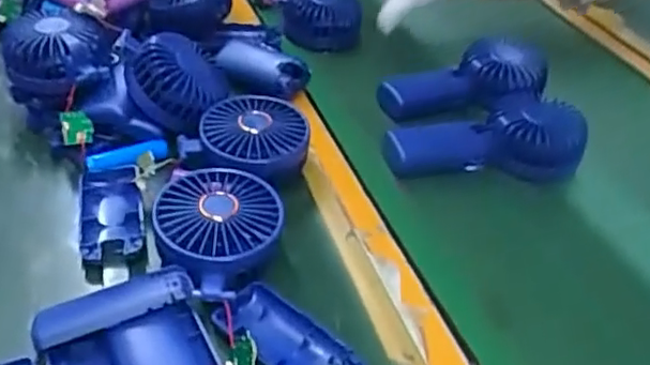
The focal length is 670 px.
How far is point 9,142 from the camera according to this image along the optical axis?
21.78 inches

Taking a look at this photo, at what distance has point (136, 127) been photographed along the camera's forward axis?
54.6 cm

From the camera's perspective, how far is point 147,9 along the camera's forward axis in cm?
69.0

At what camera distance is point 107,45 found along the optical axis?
0.56 m

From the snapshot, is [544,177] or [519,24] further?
[519,24]

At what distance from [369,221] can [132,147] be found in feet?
0.64

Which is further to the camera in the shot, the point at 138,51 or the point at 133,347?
the point at 138,51

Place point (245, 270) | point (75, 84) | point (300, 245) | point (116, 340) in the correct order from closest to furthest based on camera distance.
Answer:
point (116, 340) < point (245, 270) < point (300, 245) < point (75, 84)

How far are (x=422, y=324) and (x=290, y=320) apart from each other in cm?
8.8

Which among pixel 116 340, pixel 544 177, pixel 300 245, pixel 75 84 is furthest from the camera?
pixel 544 177

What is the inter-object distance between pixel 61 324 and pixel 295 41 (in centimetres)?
43.4

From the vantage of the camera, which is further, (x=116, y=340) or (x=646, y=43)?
(x=646, y=43)

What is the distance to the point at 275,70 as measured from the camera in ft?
2.05

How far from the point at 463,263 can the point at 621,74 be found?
0.33 meters

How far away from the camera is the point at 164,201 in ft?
1.48

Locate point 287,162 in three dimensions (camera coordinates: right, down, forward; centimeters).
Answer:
(-2.9, -1.6, 51.4)

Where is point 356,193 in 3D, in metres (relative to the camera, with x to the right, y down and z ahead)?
(0.025, 0.009, 0.545)

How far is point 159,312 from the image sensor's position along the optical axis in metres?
0.39

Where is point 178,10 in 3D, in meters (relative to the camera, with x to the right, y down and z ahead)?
(-0.150, -0.176, 0.669)

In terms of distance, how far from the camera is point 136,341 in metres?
0.39

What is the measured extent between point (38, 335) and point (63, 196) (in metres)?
0.16

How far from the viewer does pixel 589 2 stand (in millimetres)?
820

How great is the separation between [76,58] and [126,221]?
0.17m
